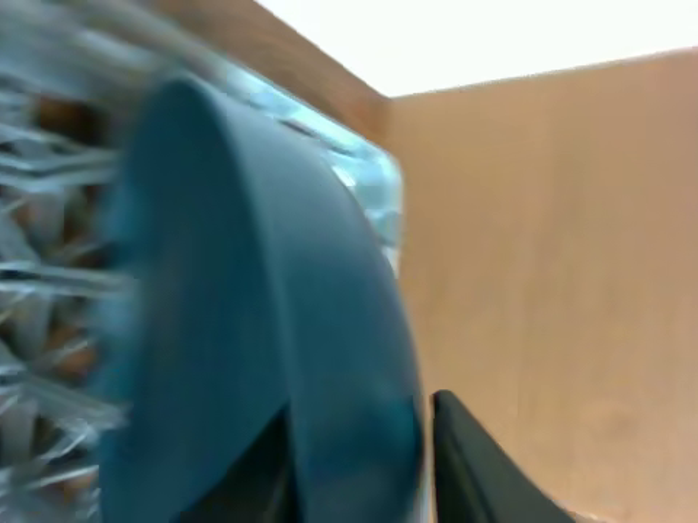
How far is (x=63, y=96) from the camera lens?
0.770ft

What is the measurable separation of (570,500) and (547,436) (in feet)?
0.181

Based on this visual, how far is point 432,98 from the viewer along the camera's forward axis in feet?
1.711

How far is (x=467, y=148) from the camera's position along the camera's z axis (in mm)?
492

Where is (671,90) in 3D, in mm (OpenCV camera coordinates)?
(282, -149, 400)

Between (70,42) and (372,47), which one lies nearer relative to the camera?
(70,42)

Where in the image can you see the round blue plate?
[265,249]

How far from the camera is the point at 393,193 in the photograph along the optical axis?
14.77 inches

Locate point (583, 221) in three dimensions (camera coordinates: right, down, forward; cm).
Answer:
(21.5, -3.7, 42.3)

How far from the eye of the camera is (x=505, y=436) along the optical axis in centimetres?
44.2

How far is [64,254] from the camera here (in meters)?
0.244

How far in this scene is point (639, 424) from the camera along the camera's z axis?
384 millimetres

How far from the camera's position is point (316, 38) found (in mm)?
430

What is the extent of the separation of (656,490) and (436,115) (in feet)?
1.328

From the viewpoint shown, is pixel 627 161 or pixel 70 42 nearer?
pixel 70 42

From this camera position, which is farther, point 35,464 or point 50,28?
point 35,464

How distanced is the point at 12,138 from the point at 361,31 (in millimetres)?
296

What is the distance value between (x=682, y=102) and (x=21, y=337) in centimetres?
50.6
